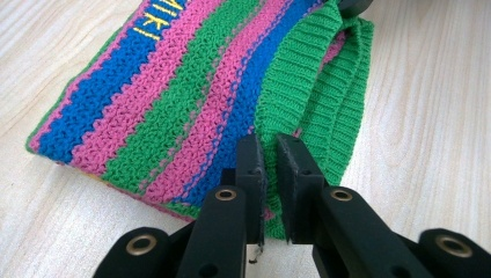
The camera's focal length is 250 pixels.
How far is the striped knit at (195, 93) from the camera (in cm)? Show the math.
Real size ~ 11.8 cm
Edge pixels: (85, 69), (357, 130)
Size in pixels = sqrt((357 - 85)**2 + (130 - 69)**2) = 279 px
Depth = focal length * real size / size in pixels = 250 * 11.8 / 279 = 10.6 cm
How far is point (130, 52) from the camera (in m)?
0.094
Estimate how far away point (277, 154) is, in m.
0.097
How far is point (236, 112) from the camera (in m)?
0.098
